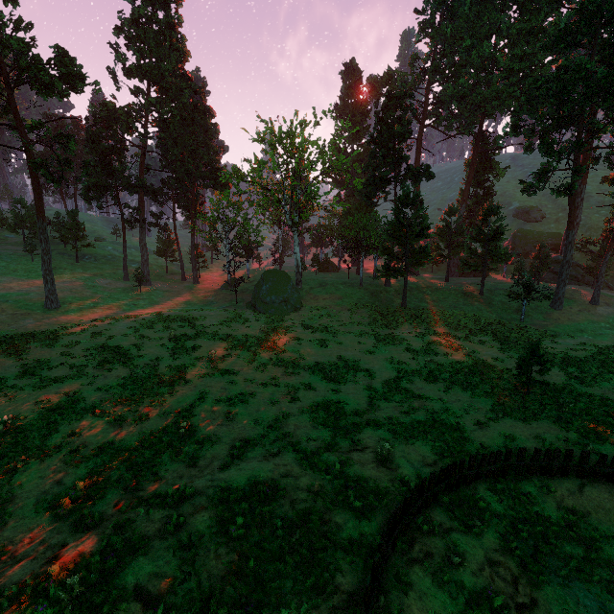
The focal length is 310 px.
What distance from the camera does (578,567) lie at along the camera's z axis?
1017cm

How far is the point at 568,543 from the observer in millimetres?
10766

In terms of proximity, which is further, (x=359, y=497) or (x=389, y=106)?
(x=389, y=106)

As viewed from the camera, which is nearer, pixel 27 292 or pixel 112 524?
pixel 112 524

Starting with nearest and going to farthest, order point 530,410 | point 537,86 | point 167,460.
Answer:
point 167,460 < point 530,410 < point 537,86

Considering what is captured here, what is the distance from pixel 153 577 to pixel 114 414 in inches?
422

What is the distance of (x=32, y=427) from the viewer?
14328 millimetres

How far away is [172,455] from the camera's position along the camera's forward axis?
13.0 metres

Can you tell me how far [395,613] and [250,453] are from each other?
24.2 feet

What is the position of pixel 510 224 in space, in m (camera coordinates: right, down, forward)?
(46.40, -18.89, 69.88)

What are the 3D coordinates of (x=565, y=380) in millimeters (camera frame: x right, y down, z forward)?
(17804, 5054, 21141)

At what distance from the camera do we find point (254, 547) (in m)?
8.06

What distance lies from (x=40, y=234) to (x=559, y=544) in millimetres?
44436

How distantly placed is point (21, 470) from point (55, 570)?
7.20 meters

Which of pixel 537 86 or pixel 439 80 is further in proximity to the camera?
pixel 439 80

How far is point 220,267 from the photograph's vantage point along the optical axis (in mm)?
72000

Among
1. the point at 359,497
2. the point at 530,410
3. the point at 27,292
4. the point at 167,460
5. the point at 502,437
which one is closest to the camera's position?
the point at 359,497

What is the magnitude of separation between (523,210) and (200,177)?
6797 centimetres

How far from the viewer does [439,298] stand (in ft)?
132

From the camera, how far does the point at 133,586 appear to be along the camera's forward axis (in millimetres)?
6828

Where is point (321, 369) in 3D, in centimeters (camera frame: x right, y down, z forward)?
(111, 468, 2286)

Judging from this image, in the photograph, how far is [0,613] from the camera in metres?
6.59

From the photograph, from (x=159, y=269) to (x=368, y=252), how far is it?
1596 inches
